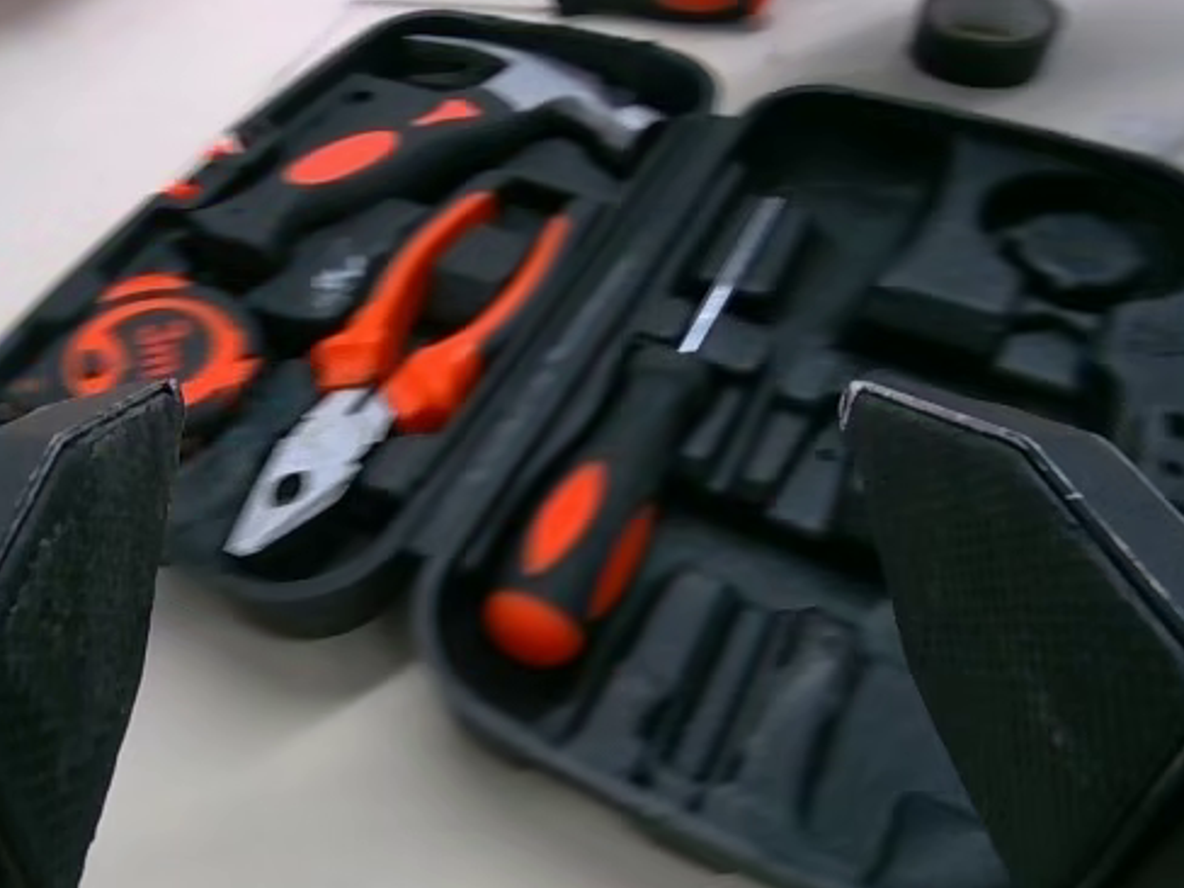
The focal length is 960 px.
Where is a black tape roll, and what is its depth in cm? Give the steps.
Location: (981, 32)
Opposite edges: (917, 19), (1048, 48)
Size in the image = √((1048 − 917)² + (48 − 19)²) = 134 px
Physical size ≈ 4.8 cm
Depth = focal length × physical size ÷ size in the image = 960 × 4.8 ÷ 134 = 34.4 cm
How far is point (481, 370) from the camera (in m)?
0.258
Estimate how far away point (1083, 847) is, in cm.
6.5
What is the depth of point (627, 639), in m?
0.217
